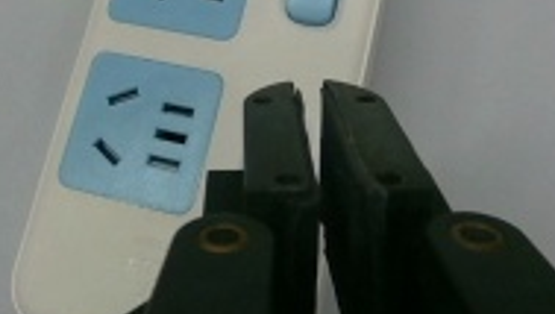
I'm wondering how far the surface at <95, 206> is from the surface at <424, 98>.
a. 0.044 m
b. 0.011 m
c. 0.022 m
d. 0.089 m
d.
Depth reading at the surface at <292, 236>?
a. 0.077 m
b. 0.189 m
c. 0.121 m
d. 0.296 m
a.
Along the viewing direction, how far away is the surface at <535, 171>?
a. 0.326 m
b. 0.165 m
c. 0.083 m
b.
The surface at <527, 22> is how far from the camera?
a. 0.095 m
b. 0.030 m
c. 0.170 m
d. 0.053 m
c.
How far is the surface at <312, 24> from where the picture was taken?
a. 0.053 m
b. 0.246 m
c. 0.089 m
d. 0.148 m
d.
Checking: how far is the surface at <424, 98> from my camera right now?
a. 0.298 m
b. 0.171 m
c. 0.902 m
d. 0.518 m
b.
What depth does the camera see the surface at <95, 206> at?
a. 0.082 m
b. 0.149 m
b.
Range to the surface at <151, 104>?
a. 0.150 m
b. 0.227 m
a.
